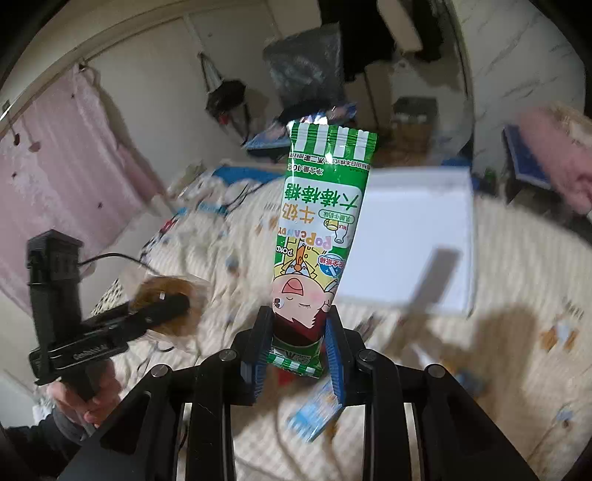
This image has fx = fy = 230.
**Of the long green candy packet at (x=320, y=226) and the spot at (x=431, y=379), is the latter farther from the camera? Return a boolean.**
false

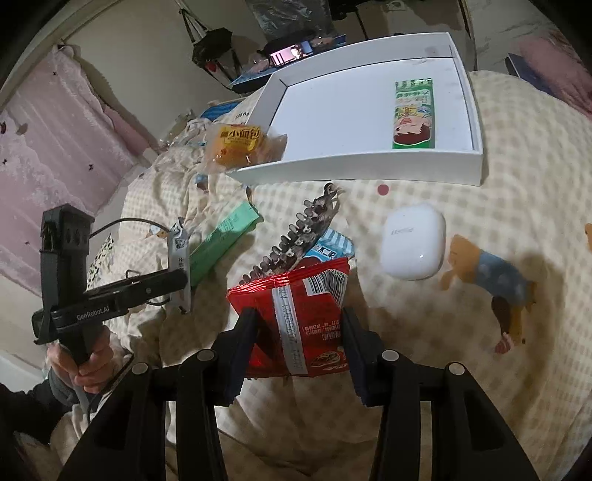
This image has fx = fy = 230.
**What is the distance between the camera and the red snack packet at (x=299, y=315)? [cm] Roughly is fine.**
Close to 11 cm.

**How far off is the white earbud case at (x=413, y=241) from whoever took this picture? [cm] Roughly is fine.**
I'd say 12 cm.

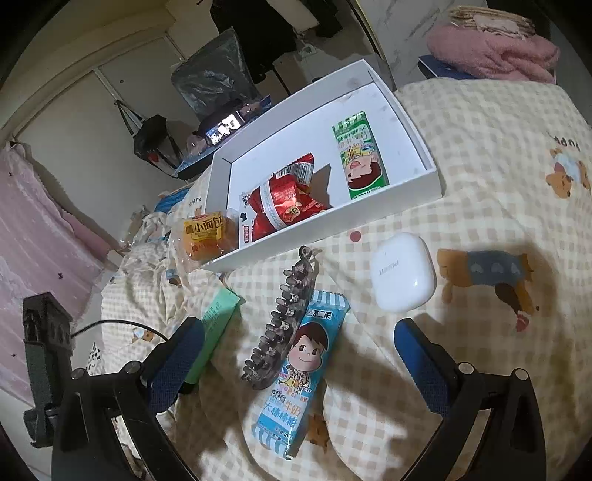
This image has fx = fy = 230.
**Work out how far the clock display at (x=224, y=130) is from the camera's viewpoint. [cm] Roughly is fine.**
Looks like 77 cm.

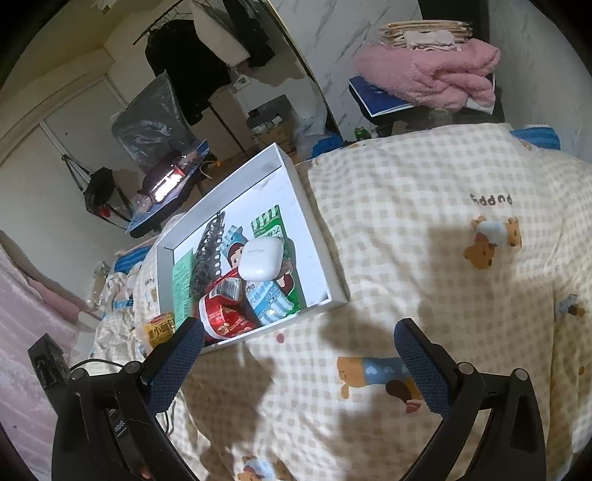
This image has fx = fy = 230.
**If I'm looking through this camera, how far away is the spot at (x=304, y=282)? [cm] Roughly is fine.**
Close to 22 cm.

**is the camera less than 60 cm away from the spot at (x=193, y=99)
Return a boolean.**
false

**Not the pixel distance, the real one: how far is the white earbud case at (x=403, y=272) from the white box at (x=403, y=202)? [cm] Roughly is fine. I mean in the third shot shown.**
Straight line: 6 cm.

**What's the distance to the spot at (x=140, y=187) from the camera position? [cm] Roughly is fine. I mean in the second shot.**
Depth: 46 cm.

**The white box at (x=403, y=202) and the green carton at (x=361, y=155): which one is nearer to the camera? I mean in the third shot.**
Pretty sure it's the white box.

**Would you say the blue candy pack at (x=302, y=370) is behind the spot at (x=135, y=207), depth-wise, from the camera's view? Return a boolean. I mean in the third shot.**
false

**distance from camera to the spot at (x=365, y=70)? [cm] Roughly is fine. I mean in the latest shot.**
I'd estimate 50 cm.

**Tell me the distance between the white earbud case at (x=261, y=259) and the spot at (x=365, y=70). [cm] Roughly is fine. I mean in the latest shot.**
About 67 cm.

